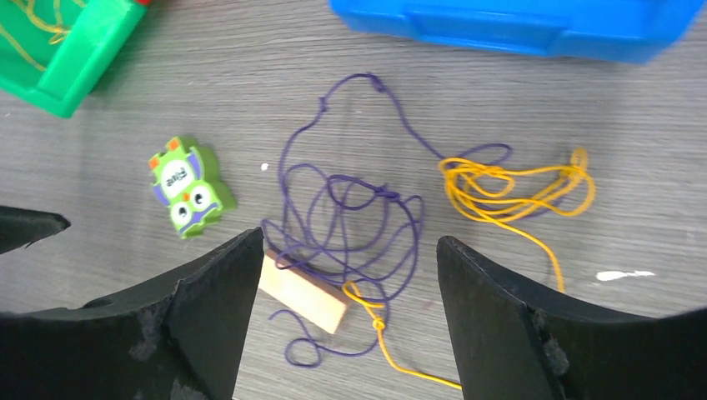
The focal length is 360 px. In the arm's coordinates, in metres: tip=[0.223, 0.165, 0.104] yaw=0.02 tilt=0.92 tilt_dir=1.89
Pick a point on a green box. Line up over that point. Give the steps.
Green box: pixel (77, 58)
Spot straight below the gripper: (402, 224)
Error right in the picture ≈ -0.244 m
Error up in the picture ≈ 0.123 m
Picture right, in the arm's axes = (cos(yaw), sin(yaw)) = (cos(0.02), sin(0.02)) = (1.000, 0.020)
Picture up, in the arm's axes = (-sin(yaw), cos(yaw)) = (-0.020, 1.000)
Move = error right · picture right + error up · picture up = -0.244 · (1.000, 0.020) + 0.123 · (-0.020, 1.000) = (-0.246, 0.118) m
Target = tip + move = (0.223, 0.165) + (-0.246, 0.118) = (-0.023, 0.283) m
Length of the move = √((-0.246)² + 0.118²) = 0.273 m
Lined up before the move (within 0.02 m)? 0.273 ≥ 0.02, so no
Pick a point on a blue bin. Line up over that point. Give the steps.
Blue bin: pixel (622, 31)
Spot straight below the gripper: (402, 224)
Error right in the picture ≈ 0.104 m
Error up in the picture ≈ 0.086 m
Picture right, in the arm's axes = (cos(yaw), sin(yaw)) = (cos(0.02), sin(0.02)) = (1.000, 0.020)
Picture up, in the arm's axes = (-sin(yaw), cos(yaw)) = (-0.020, 1.000)
Move = error right · picture right + error up · picture up = 0.104 · (1.000, 0.020) + 0.086 · (-0.020, 1.000) = (0.102, 0.088) m
Target = tip + move = (0.223, 0.165) + (0.102, 0.088) = (0.325, 0.253) m
Length of the move = √(0.102² + 0.088²) = 0.135 m
Lined up before the move (within 0.02 m)? 0.135 ≥ 0.02, so no
